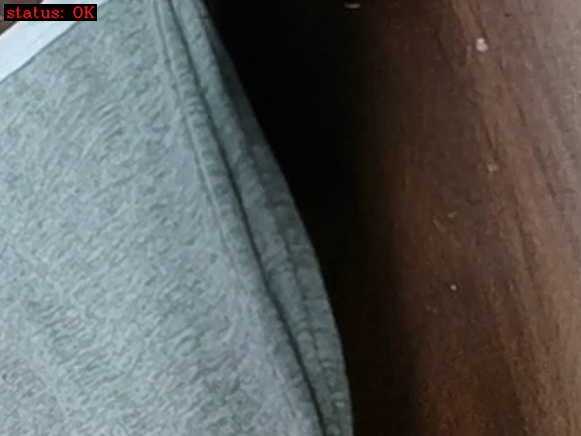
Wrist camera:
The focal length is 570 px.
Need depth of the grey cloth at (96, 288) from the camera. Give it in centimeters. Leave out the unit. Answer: 15.9
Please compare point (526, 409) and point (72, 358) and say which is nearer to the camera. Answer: point (526, 409)
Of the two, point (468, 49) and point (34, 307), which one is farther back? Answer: point (34, 307)
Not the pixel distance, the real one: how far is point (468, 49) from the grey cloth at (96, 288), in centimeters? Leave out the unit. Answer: 11.8
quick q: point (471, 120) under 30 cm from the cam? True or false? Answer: true
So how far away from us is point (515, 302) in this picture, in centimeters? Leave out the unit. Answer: 12.0
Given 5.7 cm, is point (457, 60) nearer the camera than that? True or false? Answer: false
